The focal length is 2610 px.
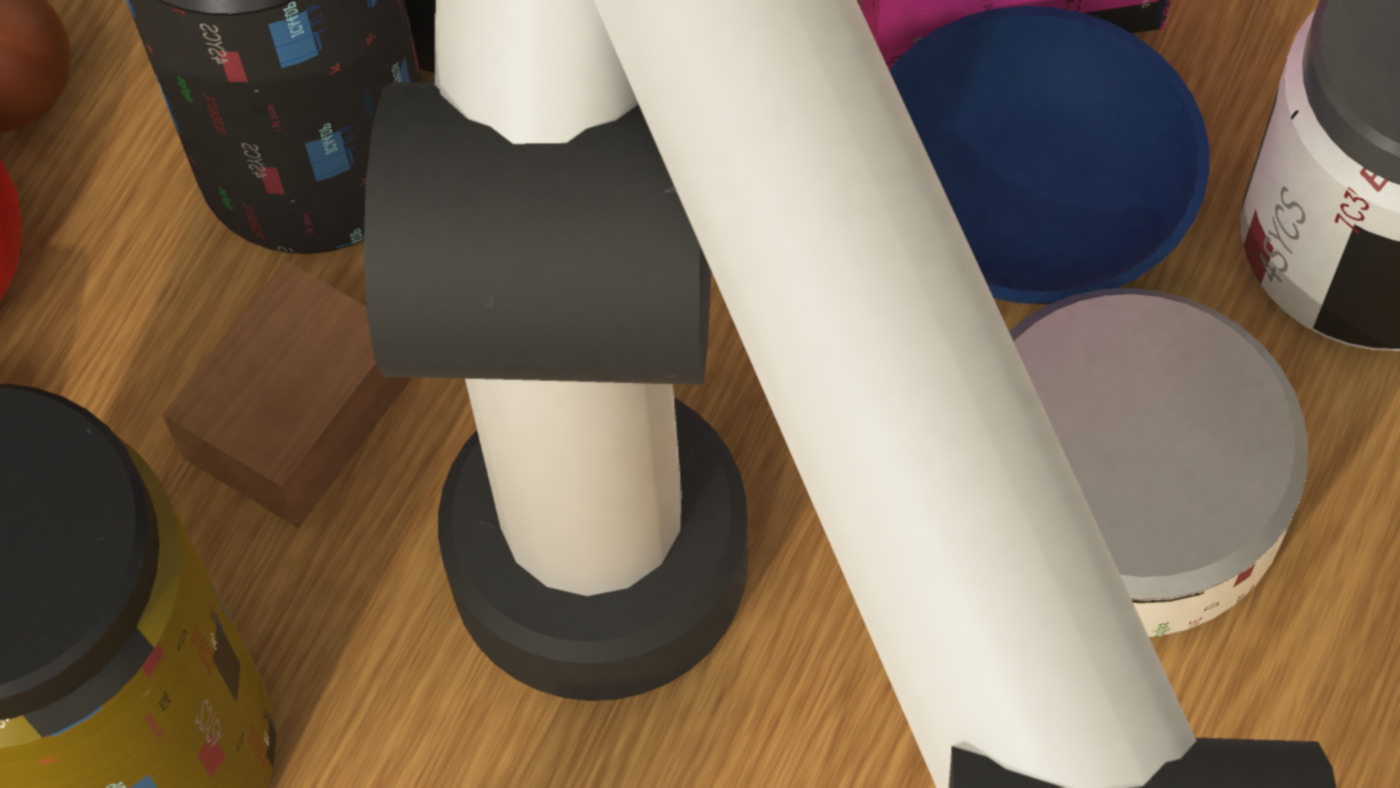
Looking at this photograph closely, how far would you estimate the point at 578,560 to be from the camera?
1.991 feet

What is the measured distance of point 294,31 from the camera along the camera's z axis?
0.615 metres

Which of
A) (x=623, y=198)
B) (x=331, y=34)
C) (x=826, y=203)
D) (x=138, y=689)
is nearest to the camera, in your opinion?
(x=826, y=203)

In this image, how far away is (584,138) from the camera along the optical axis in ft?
1.608

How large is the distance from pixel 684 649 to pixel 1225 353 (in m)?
0.154

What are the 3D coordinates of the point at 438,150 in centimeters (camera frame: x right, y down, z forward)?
(-4.9, -4.6, 49.0)

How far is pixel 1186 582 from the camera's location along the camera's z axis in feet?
2.054

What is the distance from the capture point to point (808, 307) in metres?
0.449

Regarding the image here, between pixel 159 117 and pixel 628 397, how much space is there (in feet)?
0.807

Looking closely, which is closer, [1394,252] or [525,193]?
[525,193]

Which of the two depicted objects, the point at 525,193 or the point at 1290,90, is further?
the point at 1290,90

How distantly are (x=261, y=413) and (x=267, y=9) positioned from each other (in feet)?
0.359

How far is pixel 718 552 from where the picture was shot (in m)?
0.631

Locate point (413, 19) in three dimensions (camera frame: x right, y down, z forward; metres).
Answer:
(-0.078, -0.102, 0.713)

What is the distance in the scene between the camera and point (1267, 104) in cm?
72.4

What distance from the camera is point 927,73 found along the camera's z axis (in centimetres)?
70.9

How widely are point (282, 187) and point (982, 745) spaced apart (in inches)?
12.06

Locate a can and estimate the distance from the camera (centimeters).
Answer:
(1171, 443), 64.0 centimeters
